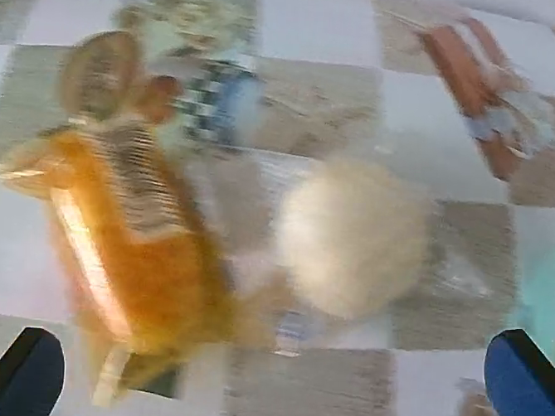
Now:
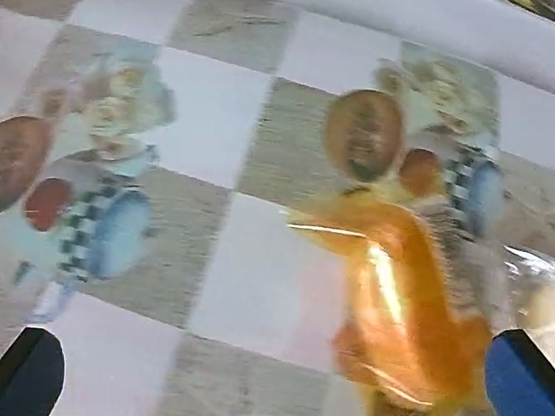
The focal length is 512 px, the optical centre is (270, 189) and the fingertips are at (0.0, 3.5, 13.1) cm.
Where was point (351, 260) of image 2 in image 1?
[50, 202]
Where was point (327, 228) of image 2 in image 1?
[14, 173]
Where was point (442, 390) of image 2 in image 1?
[137, 322]
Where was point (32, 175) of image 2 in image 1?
out of view
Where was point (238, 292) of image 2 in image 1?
out of view
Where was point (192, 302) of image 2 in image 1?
out of view
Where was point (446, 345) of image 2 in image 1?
[131, 270]
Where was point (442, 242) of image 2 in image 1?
[118, 160]
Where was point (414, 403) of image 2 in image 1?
[120, 341]
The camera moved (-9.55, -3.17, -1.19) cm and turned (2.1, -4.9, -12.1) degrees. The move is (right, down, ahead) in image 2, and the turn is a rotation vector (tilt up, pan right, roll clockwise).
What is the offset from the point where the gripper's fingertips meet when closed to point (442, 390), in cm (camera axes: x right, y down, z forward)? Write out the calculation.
In image 1: (137, 322)
Lens distortion: too large to triangulate
Depth by eye ≈ 16.3 cm
Right of the camera ≈ 6.1 cm
Down from the camera ≈ 7.1 cm
Offset = (right, down, depth) − fingertips = (6.1, 7.1, 16.3) − (0.0, 3.5, 13.1) = (6.1, 3.6, 3.2) cm
If I closed now, would that point be between the fingertips? no
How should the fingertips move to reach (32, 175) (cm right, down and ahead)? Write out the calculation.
In image 1: out of view, so can't triangulate
Depth by eye ≈ 22.2 cm
Right of the camera ≈ -11.2 cm
Down from the camera ≈ -0.7 cm
Offset = (right, down, depth) − fingertips = (-11.2, -0.7, 22.2) − (0.0, 3.5, 13.1) = (-11.2, -4.2, 9.1) cm
If I closed now, would that point be between the fingertips? no
